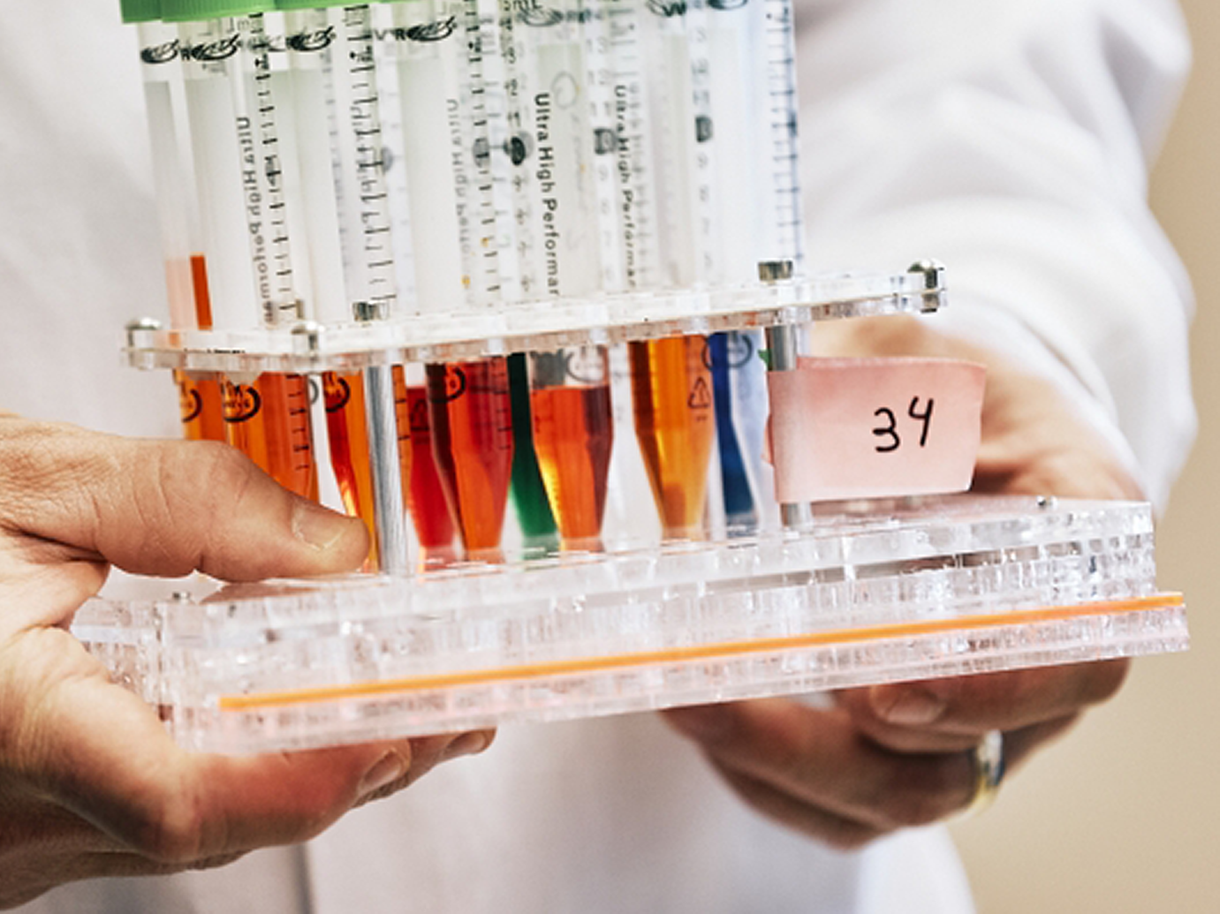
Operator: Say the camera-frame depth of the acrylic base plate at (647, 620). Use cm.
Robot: 38.3 cm.
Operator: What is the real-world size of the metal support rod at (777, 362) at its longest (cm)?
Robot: 5.2 cm.
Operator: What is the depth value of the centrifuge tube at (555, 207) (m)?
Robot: 0.424 m.
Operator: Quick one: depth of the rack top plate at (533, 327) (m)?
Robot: 0.395 m.
